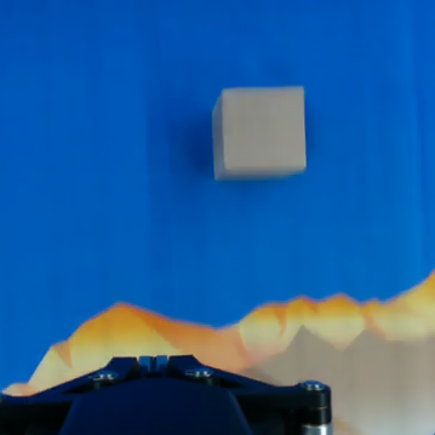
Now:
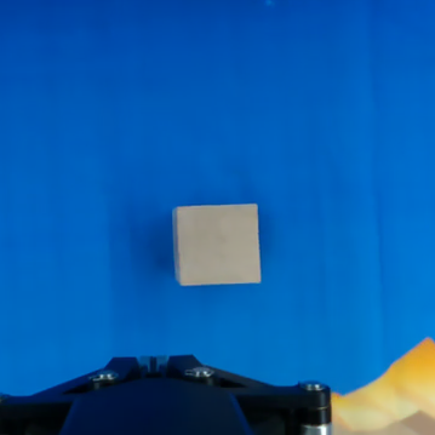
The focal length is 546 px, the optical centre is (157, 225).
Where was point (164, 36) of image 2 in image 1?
[204, 18]
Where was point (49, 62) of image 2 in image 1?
[88, 33]
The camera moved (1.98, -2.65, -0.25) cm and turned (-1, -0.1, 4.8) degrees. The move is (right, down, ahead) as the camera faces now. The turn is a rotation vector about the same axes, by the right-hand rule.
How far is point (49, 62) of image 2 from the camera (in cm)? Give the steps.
Same point in image 1: (88, 33)
Lens distortion: small
With the camera's turn undone = (88, 33) rotated by (1, 0.1, -4.8) degrees = (72, 29)
Parallax in y = 29 - 62 = -33 px
Pixels from centre = 29 - 225 = -196 px
Depth = (focal length * move down - pixels from centre * move ahead) / parallax = (546 * (-2.65) - (-196) * (-0.25)) / (-33) = (-1446.9 - 49) / (-33) = -1495.9 / (-33) = 45.3 cm
